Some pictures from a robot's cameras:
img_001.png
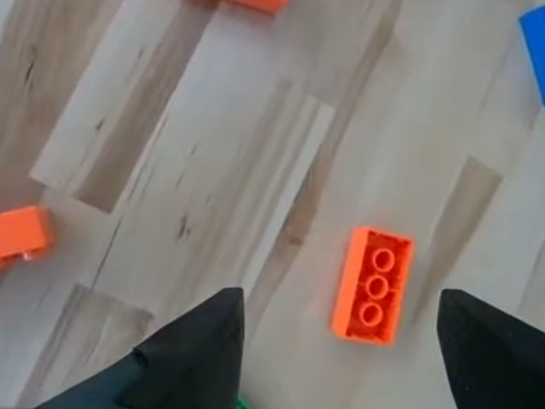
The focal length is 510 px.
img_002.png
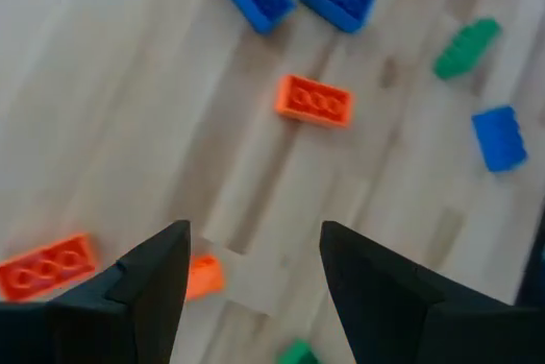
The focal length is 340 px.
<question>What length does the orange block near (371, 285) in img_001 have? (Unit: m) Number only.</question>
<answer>0.066</answer>
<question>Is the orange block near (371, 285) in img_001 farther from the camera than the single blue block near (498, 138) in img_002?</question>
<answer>nope</answer>
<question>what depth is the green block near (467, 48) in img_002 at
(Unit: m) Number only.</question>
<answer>0.328</answer>
